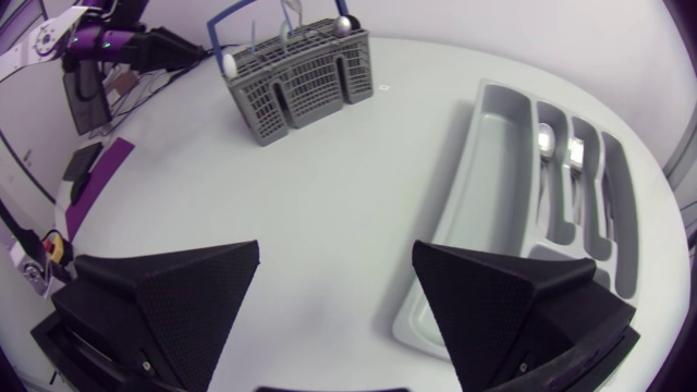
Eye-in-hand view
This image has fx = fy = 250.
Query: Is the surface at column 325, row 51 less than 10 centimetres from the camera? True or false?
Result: false
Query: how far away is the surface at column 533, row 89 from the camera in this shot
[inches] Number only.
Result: 14.2
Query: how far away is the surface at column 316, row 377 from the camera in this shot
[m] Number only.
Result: 0.173
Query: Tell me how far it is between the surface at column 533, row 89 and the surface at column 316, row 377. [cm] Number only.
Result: 58.5
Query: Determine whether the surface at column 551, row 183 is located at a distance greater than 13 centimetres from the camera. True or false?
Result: true
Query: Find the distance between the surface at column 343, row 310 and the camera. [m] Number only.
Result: 0.211
